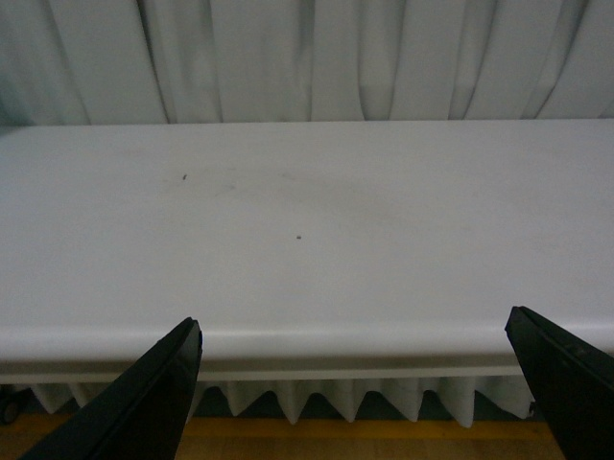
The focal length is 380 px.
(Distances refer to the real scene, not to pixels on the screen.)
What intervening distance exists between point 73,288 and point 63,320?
0.038 metres

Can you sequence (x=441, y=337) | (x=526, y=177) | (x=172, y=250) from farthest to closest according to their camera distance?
1. (x=526, y=177)
2. (x=172, y=250)
3. (x=441, y=337)

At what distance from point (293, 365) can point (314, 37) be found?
0.461 m

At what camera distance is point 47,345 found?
10.83 inches

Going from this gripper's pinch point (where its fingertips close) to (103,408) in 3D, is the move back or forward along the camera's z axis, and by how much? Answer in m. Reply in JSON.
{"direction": "back", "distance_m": 0.032}

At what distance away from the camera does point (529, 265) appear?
1.111 ft

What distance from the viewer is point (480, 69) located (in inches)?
22.79

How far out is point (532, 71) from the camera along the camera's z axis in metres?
0.574

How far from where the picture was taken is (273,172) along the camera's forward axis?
1.654ft

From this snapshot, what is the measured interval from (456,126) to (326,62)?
237 mm

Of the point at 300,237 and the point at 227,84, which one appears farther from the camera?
the point at 227,84

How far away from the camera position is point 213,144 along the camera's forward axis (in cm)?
57.7

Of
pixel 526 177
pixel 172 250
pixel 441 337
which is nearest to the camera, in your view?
pixel 441 337

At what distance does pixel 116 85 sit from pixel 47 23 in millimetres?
113

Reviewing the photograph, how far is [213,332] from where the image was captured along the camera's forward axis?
0.280 m

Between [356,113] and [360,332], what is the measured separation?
16.95 inches

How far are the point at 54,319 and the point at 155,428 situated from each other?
0.273 m

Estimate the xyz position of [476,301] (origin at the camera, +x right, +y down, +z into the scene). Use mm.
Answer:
(135, 53, 303)

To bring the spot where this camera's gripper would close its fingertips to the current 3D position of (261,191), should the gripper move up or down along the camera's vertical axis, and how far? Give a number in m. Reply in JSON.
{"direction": "up", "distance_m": 0.075}

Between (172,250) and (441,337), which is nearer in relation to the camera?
(441,337)

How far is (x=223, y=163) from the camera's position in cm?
52.7

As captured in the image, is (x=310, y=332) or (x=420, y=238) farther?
(x=420, y=238)

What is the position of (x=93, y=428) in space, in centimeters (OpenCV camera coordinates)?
(-3.6, 3.3, 6.4)

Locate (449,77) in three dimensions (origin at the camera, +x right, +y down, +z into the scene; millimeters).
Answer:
(217, -241, 580)

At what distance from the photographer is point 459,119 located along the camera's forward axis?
2.067ft

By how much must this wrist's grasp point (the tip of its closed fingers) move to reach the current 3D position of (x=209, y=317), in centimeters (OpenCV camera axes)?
(-8.3, 4.1, 19.1)

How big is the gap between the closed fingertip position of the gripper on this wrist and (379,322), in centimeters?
19.4
